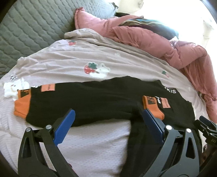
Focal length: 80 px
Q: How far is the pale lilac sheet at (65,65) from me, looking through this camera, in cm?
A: Around 26.3cm.
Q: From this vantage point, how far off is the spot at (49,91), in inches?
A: 6.9in from the camera.
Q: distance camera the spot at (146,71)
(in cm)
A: Around 37.3cm.
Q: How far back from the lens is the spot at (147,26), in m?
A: About 0.457m from the camera.
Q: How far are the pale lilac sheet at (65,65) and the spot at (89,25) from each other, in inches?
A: approx 16.7in
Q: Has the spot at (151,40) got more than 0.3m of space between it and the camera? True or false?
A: true
